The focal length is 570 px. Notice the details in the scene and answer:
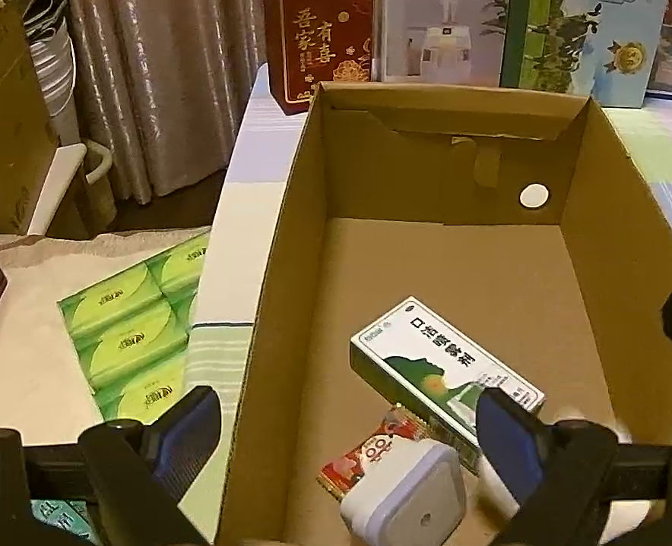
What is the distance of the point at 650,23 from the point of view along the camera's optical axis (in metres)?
0.555

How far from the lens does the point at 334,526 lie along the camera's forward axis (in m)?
0.302

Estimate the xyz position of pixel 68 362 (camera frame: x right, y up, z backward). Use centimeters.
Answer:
(-37.1, -12.5, -72.0)

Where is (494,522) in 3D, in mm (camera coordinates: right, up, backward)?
(90, -144, -298)

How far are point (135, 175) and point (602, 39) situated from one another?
1.451m

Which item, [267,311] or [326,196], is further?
[326,196]

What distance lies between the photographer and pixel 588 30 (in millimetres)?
565

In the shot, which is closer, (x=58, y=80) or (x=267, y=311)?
(x=267, y=311)

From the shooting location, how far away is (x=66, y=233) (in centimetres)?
119.5

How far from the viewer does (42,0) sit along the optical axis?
1147 millimetres

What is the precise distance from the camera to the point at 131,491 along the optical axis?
0.254ft

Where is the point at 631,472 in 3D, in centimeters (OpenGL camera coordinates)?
(5.1, -3.5, -8.4)

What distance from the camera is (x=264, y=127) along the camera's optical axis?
0.614 meters

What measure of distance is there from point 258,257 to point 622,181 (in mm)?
289

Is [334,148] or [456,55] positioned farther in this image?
[456,55]

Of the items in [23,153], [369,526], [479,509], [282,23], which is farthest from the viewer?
[23,153]

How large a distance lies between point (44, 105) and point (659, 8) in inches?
50.64

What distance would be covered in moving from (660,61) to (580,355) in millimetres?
487

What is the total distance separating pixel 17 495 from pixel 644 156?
649mm

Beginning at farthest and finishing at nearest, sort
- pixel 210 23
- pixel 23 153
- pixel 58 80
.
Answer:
pixel 210 23 > pixel 58 80 > pixel 23 153

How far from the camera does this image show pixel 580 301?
415 mm

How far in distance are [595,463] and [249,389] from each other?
16.1 cm

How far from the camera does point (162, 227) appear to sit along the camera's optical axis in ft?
5.568
